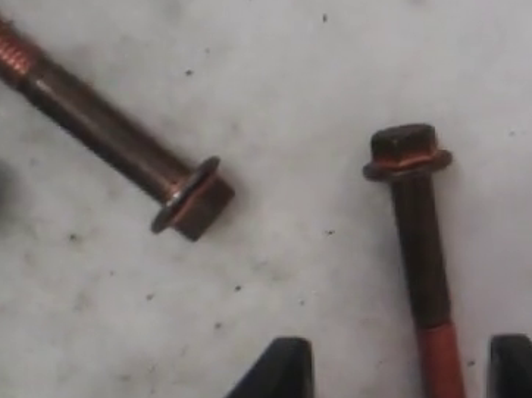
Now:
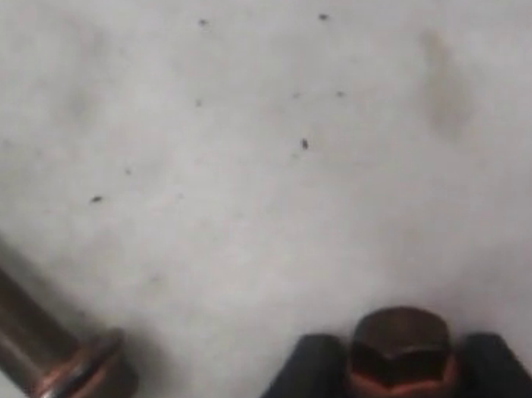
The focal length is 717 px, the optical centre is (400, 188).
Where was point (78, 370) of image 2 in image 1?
[196, 176]
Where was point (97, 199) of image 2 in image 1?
[189, 73]
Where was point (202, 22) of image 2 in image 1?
out of view
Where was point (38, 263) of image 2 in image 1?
[152, 123]
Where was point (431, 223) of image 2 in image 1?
[416, 67]
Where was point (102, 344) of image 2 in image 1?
[207, 164]
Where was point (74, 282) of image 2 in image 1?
[177, 135]
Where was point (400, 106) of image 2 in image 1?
out of view
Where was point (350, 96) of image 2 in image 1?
out of view
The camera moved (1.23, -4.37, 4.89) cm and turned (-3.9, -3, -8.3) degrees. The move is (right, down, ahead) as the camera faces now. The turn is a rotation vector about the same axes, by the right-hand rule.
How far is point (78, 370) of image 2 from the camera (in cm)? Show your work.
In image 1: (196, 176)
Lens distortion: small
With the camera's turn undone = (196, 176) rotated by (3.9, 3, 8.3) degrees = (242, 101)
Parallax in y = 101 - 370 = -269 px
Pixels from centre = 101 - 188 = -87 px
Depth = (focal length * move down - pixels from centre * move ahead) / parallax = (717 * (-4.37) - (-87) * 4.89) / (-269) = (-3133.29 - (-425.43)) / (-269) = -2707.86 / (-269) = 10.1 cm
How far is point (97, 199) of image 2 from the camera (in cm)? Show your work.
In image 1: (189, 73)
Lens distortion: small
With the camera's turn undone = (189, 73) rotated by (3.9, 3, 8.3) degrees = (249, -2)
Parallax in y = -2 - 199 = -201 px
Pixels from centre = -2 - 188 = -190 px
Depth = (focal length * move down - pixels from centre * move ahead) / parallax = (717 * (-4.37) - (-190) * 4.89) / (-201) = (-3133.29 - (-929.1)) / (-201) = -2204.19 / (-201) = 11.0 cm
